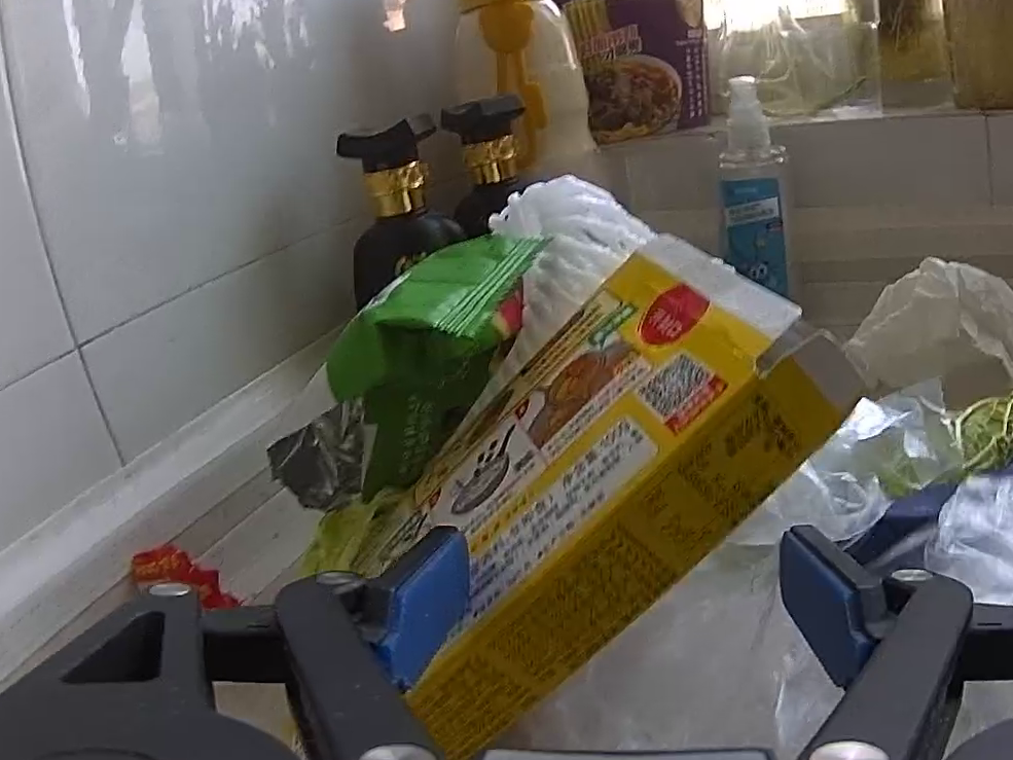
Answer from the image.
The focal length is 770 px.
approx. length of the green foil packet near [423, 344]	4 in.
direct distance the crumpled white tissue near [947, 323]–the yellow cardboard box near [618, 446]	8 in.
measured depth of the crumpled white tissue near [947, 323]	12 in.
